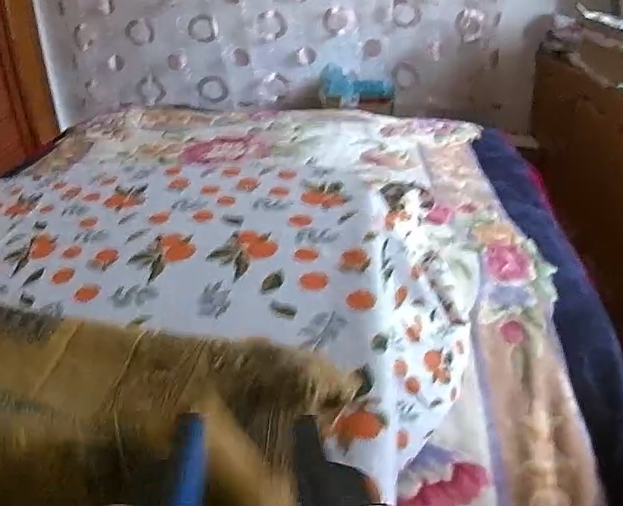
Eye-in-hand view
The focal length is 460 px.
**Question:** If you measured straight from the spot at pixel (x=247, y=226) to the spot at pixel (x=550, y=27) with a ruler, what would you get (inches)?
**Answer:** About 84.0 in, straight-line.

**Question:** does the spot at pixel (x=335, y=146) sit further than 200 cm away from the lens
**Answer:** Nope.

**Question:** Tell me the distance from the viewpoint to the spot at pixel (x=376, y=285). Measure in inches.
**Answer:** Around 11.2 in.

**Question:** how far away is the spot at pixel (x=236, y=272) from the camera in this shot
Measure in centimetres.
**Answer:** 29.8 cm, roughly.

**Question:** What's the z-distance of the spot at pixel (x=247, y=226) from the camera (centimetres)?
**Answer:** About 34.8 cm.

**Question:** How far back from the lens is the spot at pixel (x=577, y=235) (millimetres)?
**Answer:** The depth is 1557 mm.

